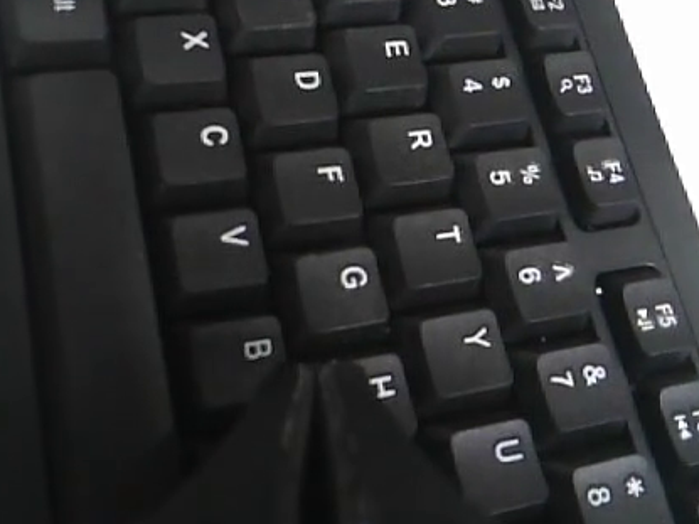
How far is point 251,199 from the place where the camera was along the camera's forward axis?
0.140 m

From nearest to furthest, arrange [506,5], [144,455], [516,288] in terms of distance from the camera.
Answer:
[144,455], [516,288], [506,5]

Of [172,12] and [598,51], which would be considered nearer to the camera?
[172,12]

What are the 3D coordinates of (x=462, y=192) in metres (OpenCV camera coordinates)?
(0.020, -0.013, 0.151)

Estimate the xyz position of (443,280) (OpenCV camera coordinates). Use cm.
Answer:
(1.6, 0.3, 14.3)

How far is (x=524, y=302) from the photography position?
0.145m

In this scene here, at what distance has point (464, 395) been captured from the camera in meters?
0.137

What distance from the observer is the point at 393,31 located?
155 millimetres

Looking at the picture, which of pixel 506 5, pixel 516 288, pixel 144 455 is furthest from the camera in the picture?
pixel 506 5

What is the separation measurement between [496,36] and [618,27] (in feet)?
0.098

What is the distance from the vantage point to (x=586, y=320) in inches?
5.89

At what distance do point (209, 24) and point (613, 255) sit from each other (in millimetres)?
85

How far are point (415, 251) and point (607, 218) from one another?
4.0 cm

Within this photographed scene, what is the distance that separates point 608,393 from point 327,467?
0.221 ft

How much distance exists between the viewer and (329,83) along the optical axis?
0.149 m

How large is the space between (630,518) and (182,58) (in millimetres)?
106

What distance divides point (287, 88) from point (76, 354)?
0.058 m

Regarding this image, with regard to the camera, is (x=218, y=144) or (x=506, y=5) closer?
(x=218, y=144)

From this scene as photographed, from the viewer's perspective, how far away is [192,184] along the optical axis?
13.5 centimetres

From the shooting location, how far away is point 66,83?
0.135m

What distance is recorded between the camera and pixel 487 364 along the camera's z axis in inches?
5.51

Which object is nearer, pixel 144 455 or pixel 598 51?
pixel 144 455

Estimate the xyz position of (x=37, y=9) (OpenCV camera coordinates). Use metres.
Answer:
(-0.053, -0.043, 0.137)
